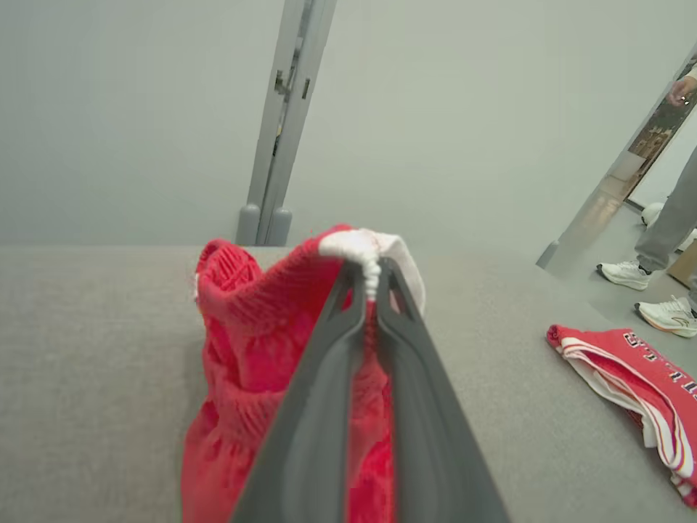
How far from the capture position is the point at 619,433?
0.353 metres

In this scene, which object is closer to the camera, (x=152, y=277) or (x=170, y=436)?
(x=170, y=436)

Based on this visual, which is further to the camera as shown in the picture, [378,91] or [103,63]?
[378,91]

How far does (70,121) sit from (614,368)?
794 mm

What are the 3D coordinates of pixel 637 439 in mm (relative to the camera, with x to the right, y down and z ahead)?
(300, 186, 352)

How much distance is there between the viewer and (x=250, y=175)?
674mm

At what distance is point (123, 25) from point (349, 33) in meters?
0.336

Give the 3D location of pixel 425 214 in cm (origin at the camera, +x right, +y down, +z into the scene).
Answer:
(19.6, -12.0, 89.6)

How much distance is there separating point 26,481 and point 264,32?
593 millimetres

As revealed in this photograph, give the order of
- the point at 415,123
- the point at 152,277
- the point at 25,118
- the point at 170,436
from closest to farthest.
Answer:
the point at 170,436 → the point at 152,277 → the point at 25,118 → the point at 415,123

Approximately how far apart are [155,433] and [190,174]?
512mm

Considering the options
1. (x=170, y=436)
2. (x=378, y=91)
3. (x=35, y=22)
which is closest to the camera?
(x=170, y=436)

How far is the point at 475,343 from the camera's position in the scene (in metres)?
0.355

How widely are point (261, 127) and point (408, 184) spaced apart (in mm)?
358

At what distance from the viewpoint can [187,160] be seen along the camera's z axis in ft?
2.016

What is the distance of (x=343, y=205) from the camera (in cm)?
79.1

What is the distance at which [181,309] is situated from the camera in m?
0.318

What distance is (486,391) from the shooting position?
1.078 ft

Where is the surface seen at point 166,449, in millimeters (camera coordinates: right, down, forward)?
(-110, 114, 217)

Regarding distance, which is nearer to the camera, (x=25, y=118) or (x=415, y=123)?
(x=25, y=118)

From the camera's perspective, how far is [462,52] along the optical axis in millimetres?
669

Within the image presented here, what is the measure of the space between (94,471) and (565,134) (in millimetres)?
1095

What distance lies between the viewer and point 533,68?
74.4cm
